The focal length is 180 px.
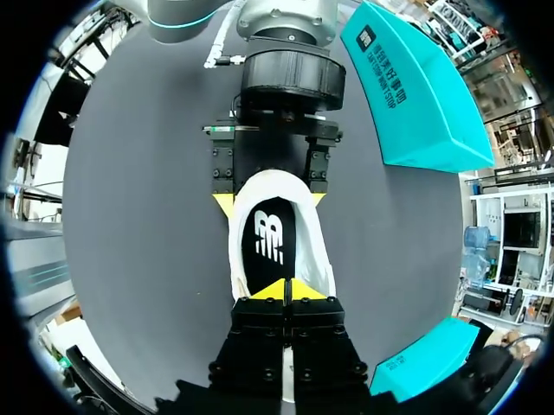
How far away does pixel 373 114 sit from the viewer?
0.876 feet

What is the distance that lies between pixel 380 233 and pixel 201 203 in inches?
10.54

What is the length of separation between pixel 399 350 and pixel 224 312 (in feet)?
1.341

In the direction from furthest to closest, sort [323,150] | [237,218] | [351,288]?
[351,288] > [323,150] > [237,218]

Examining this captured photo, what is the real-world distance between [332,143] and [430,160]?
207mm

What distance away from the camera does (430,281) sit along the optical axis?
297 mm

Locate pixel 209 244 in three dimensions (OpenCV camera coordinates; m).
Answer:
(-0.102, 0.040, 0.214)

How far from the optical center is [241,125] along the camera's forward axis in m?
0.146

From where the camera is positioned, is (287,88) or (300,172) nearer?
(287,88)

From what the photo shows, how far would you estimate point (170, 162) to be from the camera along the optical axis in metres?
0.205

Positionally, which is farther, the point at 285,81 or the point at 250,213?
the point at 250,213

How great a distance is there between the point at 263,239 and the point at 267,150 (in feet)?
0.393

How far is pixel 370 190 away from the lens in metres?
0.263

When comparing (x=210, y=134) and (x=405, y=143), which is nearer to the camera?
(x=210, y=134)

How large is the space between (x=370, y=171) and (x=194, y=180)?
26.1 centimetres

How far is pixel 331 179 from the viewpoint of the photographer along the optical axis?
250 mm

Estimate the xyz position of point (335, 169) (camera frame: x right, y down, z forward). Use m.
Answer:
(0.067, -0.064, 0.252)

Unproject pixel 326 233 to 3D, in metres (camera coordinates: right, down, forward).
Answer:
(0.052, 0.028, 0.246)

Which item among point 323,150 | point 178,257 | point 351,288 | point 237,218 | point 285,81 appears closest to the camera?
point 285,81

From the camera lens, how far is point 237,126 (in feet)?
0.479

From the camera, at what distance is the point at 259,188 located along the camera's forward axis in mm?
128

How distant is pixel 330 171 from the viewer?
0.820 ft

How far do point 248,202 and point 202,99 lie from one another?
210mm
